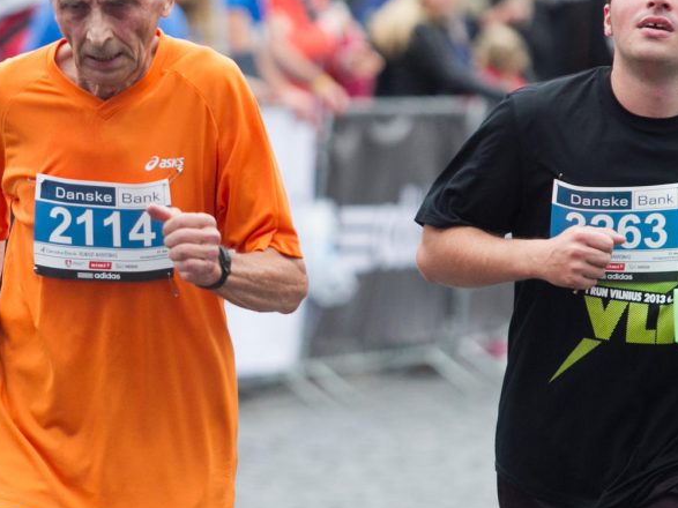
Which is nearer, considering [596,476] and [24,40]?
[596,476]

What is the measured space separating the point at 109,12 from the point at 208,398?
873 mm

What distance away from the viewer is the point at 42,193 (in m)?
7.30

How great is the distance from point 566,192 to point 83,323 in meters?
1.04

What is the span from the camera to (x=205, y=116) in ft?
23.7

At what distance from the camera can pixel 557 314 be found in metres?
7.56

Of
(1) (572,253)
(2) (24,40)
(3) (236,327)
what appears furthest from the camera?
(3) (236,327)

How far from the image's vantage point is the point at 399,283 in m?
19.7

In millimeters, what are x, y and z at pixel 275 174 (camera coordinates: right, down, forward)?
(-127, -159, 7309)

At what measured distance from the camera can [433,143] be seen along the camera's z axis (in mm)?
19689

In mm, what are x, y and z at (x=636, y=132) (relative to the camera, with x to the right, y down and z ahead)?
(613, -251, 7494)

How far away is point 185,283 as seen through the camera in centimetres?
724

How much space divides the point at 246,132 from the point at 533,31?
15494 millimetres

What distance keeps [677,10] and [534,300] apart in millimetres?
729

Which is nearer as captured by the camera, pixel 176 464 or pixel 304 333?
pixel 176 464

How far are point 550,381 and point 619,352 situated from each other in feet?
0.62

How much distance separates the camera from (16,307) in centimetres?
738

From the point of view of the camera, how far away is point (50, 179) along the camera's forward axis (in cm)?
727

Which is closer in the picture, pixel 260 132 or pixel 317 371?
pixel 260 132

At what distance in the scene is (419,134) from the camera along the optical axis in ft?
64.0

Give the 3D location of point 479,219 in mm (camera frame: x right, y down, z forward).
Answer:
(297, -72, 7685)

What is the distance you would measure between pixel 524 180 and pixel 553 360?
1.27ft

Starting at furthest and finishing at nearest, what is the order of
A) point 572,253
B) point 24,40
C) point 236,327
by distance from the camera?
point 236,327 → point 24,40 → point 572,253
